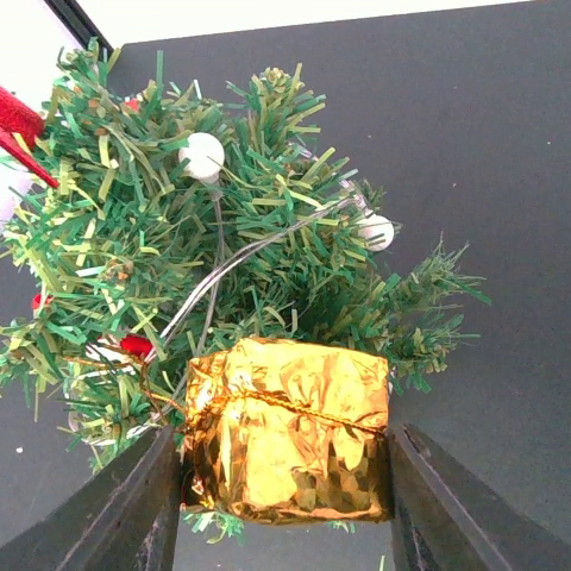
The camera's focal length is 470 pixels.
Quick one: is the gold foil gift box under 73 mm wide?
yep
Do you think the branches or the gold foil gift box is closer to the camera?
the gold foil gift box
